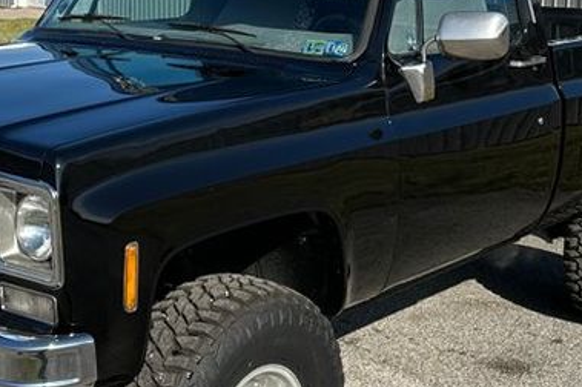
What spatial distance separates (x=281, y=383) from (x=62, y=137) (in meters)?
1.08

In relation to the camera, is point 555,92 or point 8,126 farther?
point 555,92

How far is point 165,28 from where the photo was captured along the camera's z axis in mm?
4652

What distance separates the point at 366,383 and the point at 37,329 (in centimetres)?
221

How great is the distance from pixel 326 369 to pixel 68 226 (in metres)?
1.08

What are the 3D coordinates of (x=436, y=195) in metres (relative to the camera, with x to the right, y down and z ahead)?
(0.53, 0.01, 4.46)

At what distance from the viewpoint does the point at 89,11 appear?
16.2ft

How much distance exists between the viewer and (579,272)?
18.9ft

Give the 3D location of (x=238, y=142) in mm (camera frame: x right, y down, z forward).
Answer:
(-154, -152, 3584)

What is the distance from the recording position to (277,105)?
148 inches

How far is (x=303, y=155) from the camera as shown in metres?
3.79

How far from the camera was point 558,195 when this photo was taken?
17.2ft

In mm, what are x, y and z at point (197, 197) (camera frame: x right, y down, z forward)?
(-263, 10, 3416)

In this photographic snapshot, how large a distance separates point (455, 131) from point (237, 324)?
1412 mm

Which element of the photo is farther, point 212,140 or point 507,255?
point 507,255

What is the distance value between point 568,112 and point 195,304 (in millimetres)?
2320

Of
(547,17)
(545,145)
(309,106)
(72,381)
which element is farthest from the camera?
(547,17)

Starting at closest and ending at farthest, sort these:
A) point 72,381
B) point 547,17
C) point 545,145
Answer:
point 72,381 < point 545,145 < point 547,17

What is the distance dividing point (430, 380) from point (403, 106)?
147 cm

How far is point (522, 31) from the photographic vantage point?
198 inches

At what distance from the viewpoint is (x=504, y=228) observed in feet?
16.4

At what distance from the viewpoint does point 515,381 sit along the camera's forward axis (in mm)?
5254
